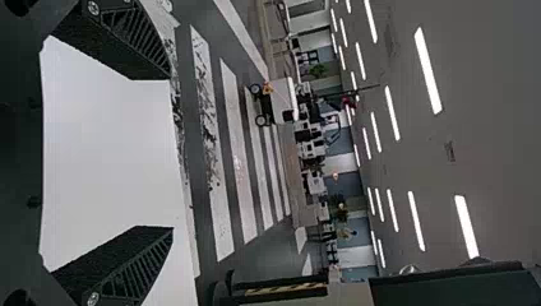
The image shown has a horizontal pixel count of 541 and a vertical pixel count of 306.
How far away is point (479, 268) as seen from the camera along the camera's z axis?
1335mm

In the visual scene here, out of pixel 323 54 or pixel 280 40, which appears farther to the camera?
pixel 323 54

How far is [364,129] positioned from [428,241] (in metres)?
6.045

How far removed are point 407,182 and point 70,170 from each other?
259.50 inches

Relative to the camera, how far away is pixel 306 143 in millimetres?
9428

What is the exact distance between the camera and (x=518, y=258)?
2.673 m

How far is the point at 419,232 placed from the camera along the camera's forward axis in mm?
5787

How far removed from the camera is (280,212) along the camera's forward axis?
5284mm

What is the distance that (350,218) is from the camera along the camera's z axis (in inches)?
573.96

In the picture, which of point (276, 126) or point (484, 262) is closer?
point (484, 262)

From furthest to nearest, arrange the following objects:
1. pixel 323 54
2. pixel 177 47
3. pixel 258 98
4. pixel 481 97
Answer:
pixel 323 54, pixel 258 98, pixel 481 97, pixel 177 47

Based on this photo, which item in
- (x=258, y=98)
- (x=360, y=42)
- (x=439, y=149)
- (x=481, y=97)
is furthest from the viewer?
(x=360, y=42)

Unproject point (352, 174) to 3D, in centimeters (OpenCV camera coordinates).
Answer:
(417.5, 119.6, 1486.0)

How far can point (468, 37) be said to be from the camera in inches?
112.10

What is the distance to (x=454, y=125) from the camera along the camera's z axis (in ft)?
11.381

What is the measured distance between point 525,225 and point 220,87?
3336 millimetres

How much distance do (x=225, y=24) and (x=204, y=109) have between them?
1.863 m

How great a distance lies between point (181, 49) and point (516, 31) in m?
2.769

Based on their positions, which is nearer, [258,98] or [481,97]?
[481,97]

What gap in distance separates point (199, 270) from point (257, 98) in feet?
11.557

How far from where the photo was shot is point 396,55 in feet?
17.570

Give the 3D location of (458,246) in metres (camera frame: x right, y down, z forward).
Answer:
(2.670, 1.382, 3.991)

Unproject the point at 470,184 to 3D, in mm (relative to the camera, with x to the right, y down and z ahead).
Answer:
(2388, 398, 3360)
